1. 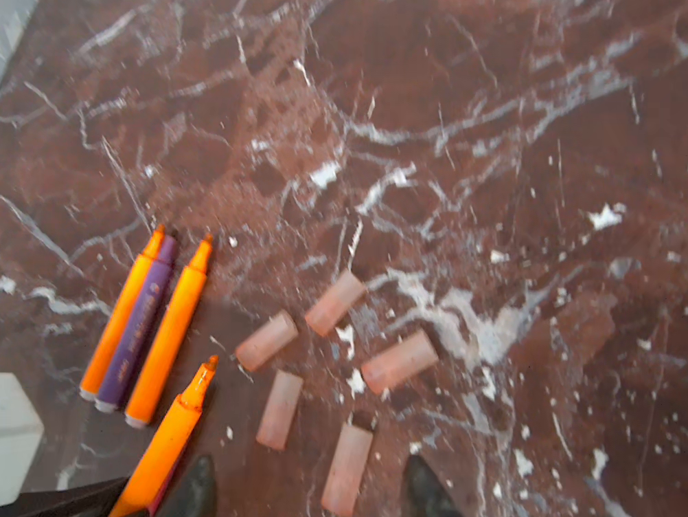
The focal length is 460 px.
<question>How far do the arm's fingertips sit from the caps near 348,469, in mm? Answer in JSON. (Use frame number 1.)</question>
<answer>{"result_mm": 155}</answer>
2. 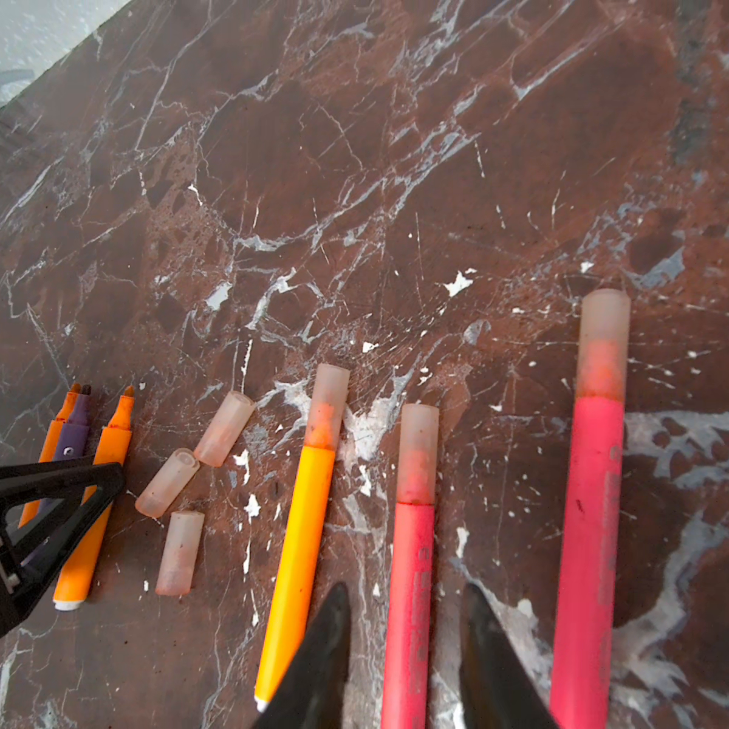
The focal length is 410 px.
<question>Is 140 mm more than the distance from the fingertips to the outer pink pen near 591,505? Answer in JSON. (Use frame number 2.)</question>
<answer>{"result": true}</answer>
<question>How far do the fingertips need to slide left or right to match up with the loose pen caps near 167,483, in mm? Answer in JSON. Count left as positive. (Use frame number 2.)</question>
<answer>{"left_mm": 122}</answer>
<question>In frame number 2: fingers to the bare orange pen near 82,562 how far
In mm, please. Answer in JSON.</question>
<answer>{"result_mm": 241}</answer>
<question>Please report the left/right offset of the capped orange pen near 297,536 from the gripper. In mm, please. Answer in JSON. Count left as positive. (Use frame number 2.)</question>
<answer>{"left_mm": 40}</answer>
